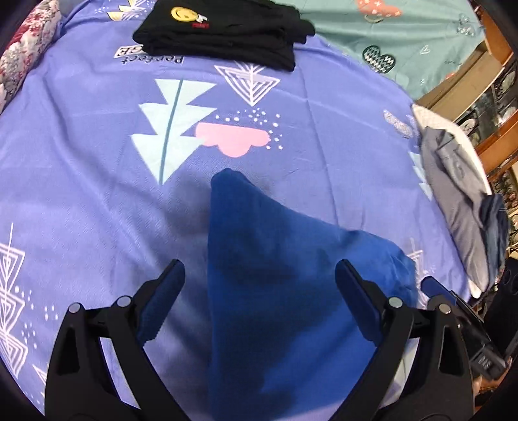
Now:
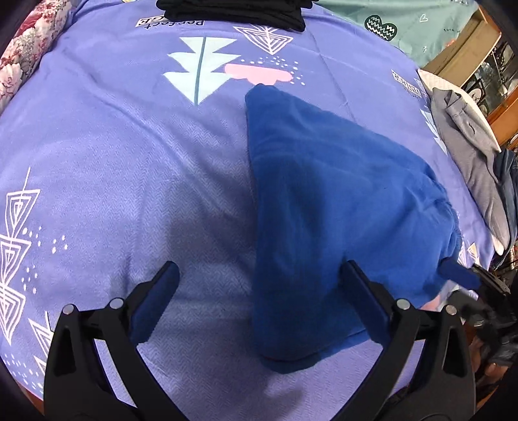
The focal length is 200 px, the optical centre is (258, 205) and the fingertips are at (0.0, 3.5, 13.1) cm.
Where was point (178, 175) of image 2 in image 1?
[143, 272]
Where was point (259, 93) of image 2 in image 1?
[224, 183]
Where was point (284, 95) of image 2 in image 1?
[249, 191]
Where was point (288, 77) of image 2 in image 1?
[264, 140]
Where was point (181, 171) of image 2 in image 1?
[145, 269]
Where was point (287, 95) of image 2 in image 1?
[252, 191]
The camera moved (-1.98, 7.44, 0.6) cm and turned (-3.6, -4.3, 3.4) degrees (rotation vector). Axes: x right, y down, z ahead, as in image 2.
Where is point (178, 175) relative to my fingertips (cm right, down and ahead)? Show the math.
Same point in image 1: (143, 272)
Lens distortion: too large to triangulate
Depth ≈ 14.5 cm
Right of the camera ≈ -6.2 cm
Down from the camera ≈ -2.4 cm
From the fingertips = (right, down, depth) - fingertips = (-6.2, -2.4, 14.5) - (0.0, 3.5, 13.1) = (-6.2, -5.9, 1.4) cm
Between the fingers? no
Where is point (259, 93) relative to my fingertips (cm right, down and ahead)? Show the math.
Same point in image 1: (224, 183)
Lens distortion: too large to triangulate
Depth ≈ 16.0 cm
Right of the camera ≈ 0.1 cm
Down from the camera ≈ -10.2 cm
From the fingertips = (right, down, depth) - fingertips = (0.1, -10.2, 16.0) - (0.0, 3.5, 13.1) = (0.1, -13.7, 2.9) cm
Between the fingers? no
